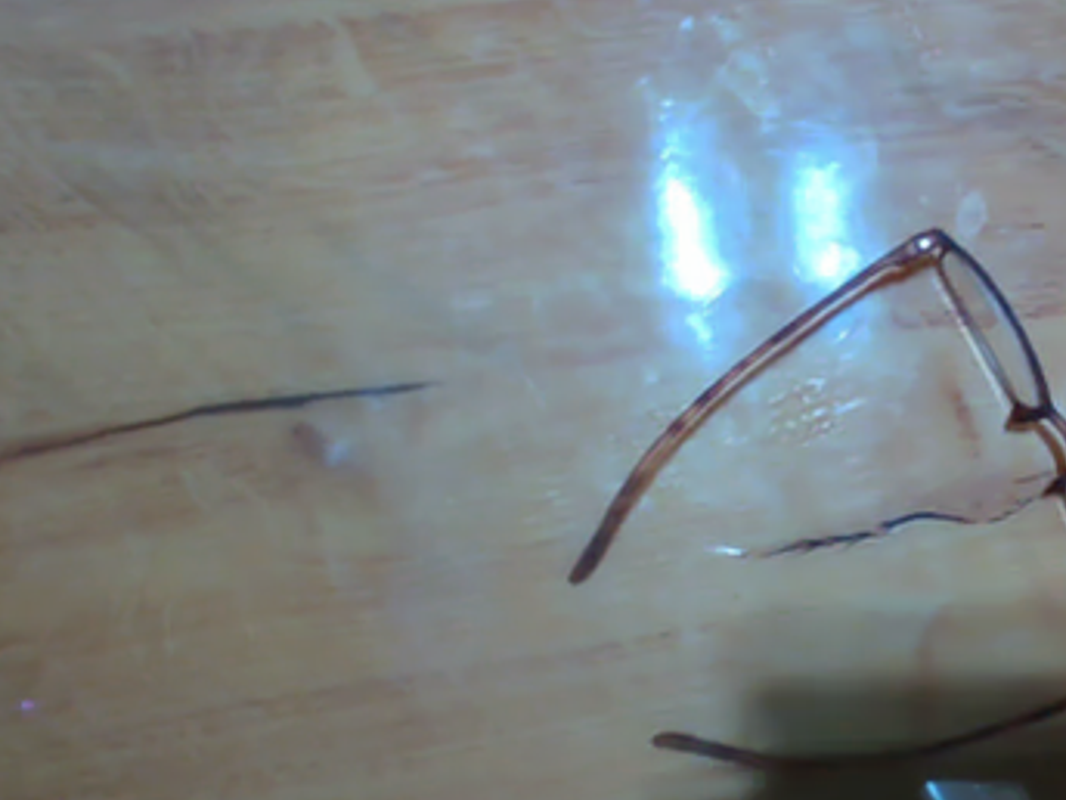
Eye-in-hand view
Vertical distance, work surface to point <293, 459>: 0.0 cm
